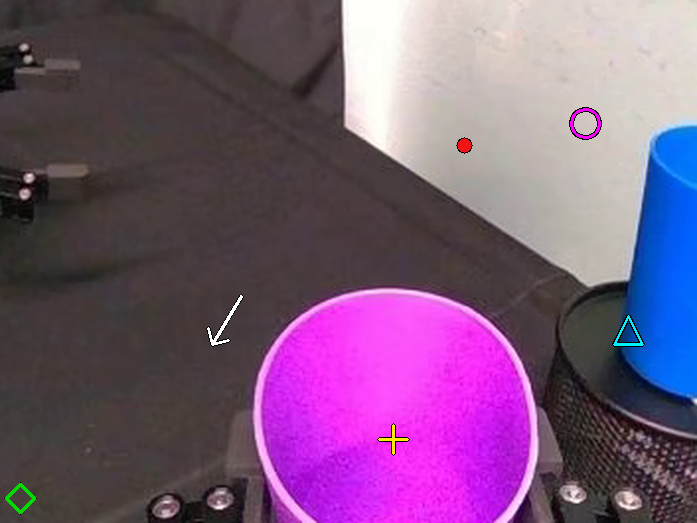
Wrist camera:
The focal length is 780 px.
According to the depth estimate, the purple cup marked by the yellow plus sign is 18.2 cm from the camera.
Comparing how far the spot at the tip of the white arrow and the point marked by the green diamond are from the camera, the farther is the spot at the tip of the white arrow.
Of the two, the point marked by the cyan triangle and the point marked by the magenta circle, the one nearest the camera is the point marked by the cyan triangle.
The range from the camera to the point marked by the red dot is 96.8 cm.
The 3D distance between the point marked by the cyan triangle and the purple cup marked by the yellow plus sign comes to 14.3 cm.
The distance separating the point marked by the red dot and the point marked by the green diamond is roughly 73.4 cm.
